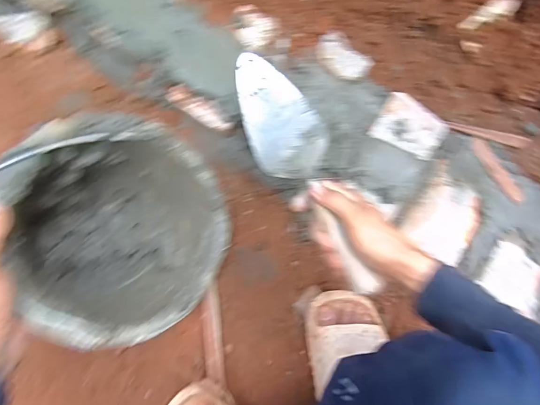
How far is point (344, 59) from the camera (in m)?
0.609
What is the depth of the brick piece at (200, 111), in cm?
56.3
